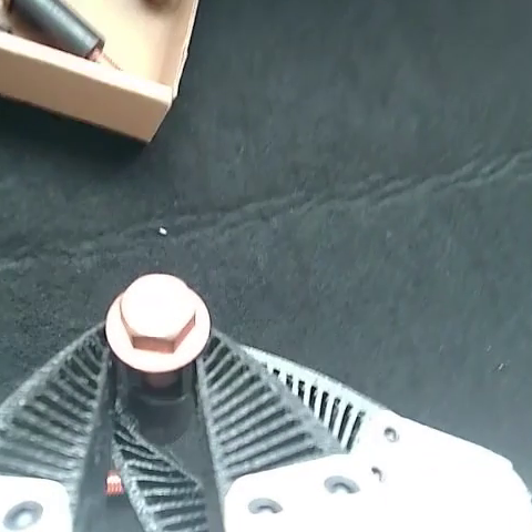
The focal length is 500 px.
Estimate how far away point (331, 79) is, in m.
0.295
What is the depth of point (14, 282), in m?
0.218
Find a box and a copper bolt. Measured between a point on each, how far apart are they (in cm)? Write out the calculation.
Box: at (126, 100), depth ≈ 23.5 cm
Copper bolt: at (159, 318), depth ≈ 11.5 cm
Offset in the image plane ≈ 9.3 cm
Depth offset = 23.5 - 11.5 = 12.0 cm
Straight-line distance = sqrt(offset in the image plane^2 + depth offset^2) = sqrt(9.3^2 + 12.0^2) = 15.2 cm
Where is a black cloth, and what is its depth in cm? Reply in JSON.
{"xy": [350, 172], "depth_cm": 27.6}
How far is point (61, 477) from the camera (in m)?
0.084
